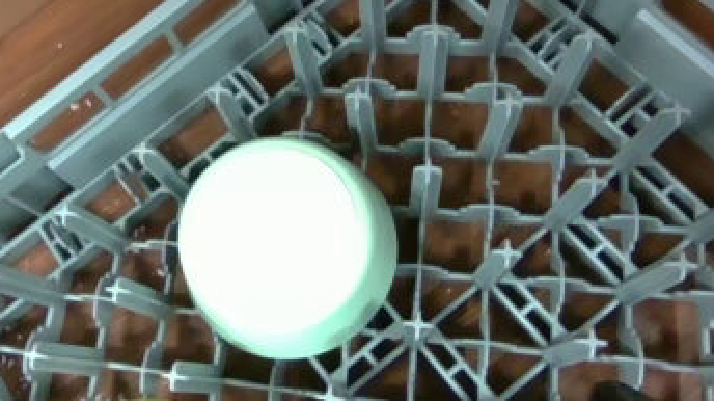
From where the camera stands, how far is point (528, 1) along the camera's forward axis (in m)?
0.45

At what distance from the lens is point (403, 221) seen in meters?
0.41

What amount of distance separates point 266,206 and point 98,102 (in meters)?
0.15

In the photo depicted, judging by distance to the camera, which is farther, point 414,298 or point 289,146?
point 414,298

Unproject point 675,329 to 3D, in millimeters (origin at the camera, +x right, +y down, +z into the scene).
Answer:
(169, 69, 394)

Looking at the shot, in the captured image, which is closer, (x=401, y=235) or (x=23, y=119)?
(x=23, y=119)

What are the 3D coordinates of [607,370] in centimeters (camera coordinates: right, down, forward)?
(13.2, 9.1, 38.8)

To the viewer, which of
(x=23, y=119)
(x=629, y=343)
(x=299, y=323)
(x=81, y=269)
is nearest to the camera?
(x=299, y=323)

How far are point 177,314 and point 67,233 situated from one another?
9.2cm

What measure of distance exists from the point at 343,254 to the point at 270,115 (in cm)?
14.8

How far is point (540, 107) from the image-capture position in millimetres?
429

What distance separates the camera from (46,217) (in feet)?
1.37

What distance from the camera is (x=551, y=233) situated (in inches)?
15.93

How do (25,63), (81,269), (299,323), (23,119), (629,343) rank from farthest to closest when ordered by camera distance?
(25,63), (81,269), (629,343), (23,119), (299,323)

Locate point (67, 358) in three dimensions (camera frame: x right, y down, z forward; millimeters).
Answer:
(-166, 91, 372)

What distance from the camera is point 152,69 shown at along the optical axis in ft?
1.33

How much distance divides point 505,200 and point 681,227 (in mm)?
93

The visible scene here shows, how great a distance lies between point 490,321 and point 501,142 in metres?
0.10

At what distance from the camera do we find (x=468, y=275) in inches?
15.54

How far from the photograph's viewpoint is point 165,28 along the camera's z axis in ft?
1.20

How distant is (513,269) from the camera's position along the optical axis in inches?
15.83

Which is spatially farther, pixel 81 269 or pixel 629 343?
pixel 81 269
